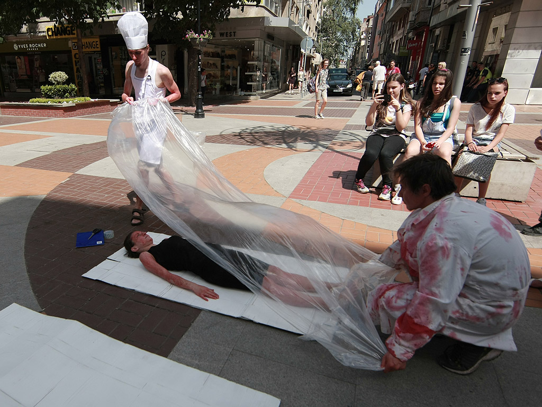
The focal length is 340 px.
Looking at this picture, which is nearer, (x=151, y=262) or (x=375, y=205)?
(x=151, y=262)

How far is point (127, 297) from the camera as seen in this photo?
2.64 metres

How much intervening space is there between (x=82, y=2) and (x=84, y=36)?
288 inches

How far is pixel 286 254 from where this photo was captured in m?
2.59

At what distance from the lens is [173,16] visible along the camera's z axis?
48.1ft

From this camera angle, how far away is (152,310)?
8.21 feet

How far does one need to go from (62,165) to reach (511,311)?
6.88m

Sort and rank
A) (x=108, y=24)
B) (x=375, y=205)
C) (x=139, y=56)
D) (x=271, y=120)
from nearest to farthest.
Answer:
(x=139, y=56) → (x=375, y=205) → (x=271, y=120) → (x=108, y=24)

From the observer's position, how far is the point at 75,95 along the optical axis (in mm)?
13953

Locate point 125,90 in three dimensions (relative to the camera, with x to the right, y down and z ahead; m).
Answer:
(-1.64, -1.28, 3.85)

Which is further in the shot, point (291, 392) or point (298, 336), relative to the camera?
point (298, 336)

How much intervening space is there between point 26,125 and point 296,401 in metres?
12.5

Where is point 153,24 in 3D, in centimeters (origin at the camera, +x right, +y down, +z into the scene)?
(-634, -964, 1838)

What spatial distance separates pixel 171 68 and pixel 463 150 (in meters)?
18.9

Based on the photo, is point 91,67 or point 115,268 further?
point 91,67

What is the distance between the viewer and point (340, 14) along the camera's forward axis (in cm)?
4419

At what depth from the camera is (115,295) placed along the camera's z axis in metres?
2.66

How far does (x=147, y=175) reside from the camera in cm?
347

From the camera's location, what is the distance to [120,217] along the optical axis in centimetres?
410

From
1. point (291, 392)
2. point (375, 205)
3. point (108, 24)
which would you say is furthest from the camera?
point (108, 24)

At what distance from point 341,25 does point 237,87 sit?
97.9 ft

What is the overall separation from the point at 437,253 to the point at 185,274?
2.00 metres

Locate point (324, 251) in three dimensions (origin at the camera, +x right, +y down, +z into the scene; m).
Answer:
(0.41, 0.37, 2.62)
